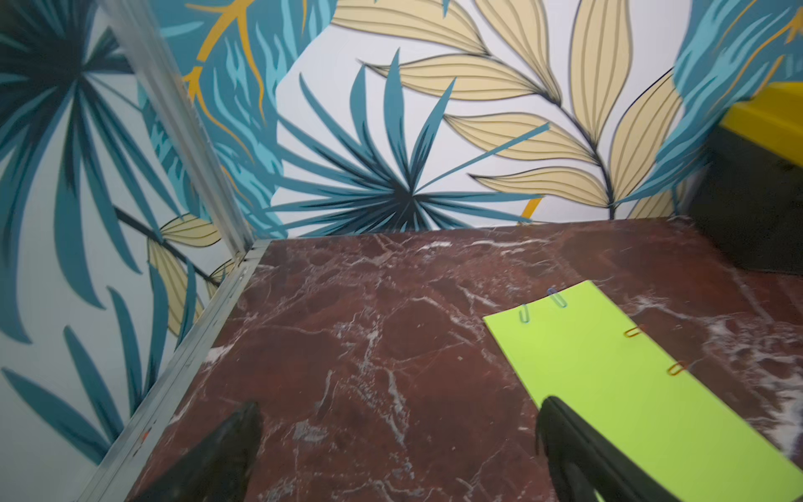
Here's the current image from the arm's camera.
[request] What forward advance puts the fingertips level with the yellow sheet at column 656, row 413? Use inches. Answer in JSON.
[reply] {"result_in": 3.8}
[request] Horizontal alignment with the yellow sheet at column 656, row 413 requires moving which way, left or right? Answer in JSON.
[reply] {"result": "right"}
